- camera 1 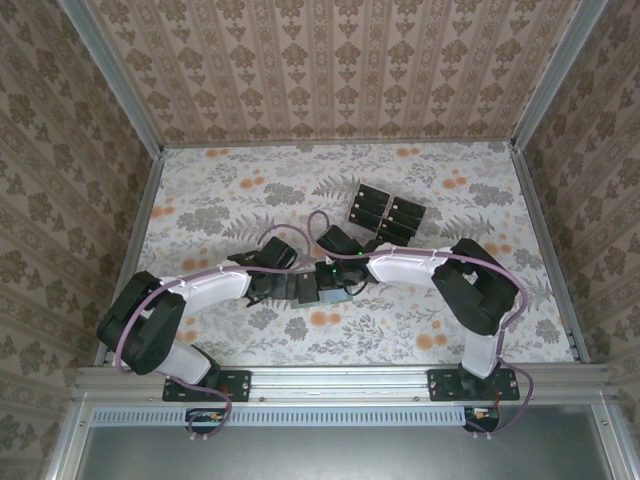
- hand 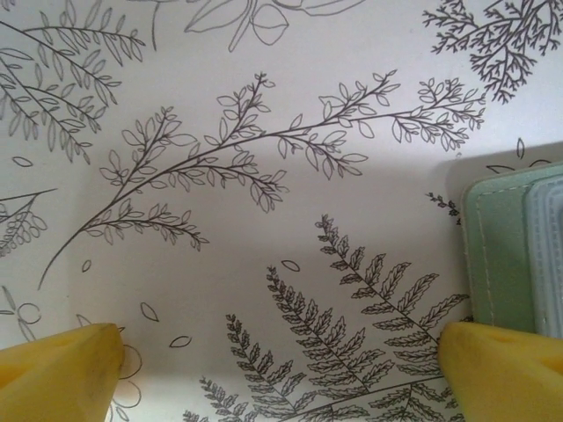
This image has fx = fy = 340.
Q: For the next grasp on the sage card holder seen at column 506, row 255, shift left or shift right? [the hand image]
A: Right.
